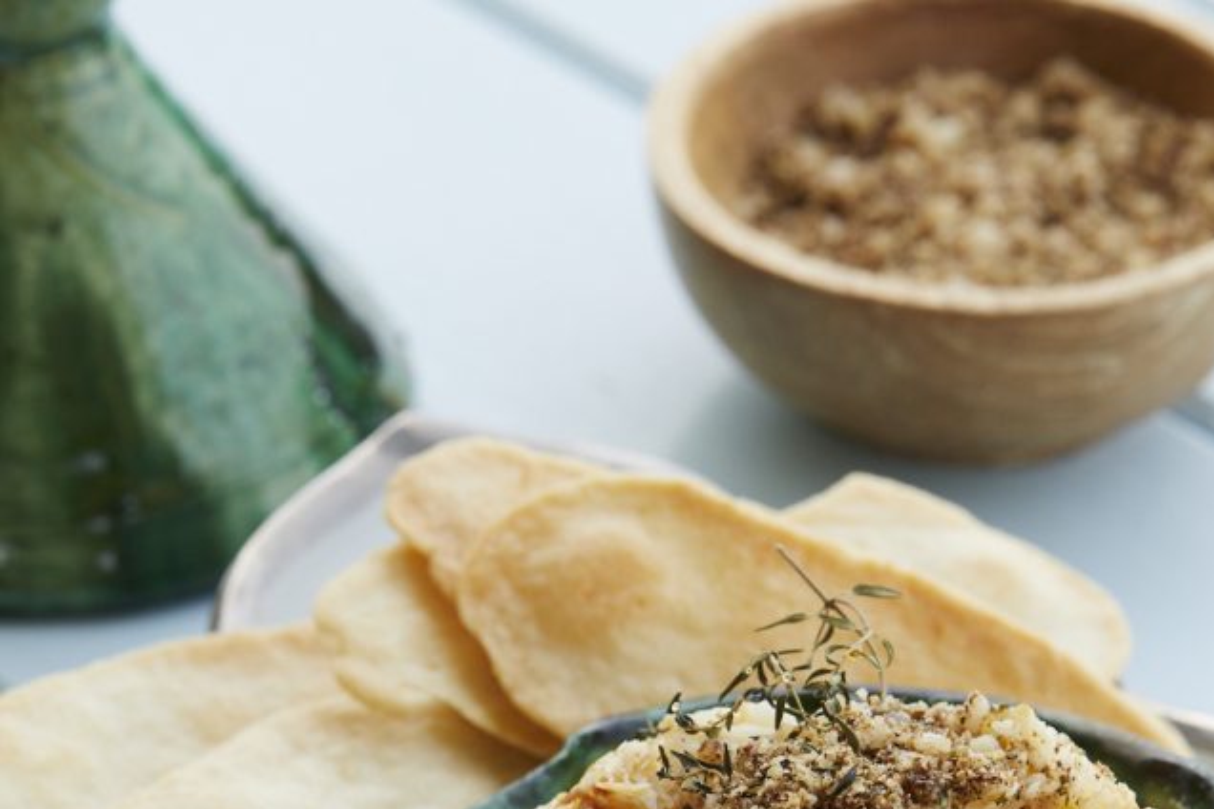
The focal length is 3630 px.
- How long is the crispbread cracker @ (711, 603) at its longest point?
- 12.1 centimeters
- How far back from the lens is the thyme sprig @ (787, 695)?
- 53.1 centimeters
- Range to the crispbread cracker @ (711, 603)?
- 59.8 centimeters
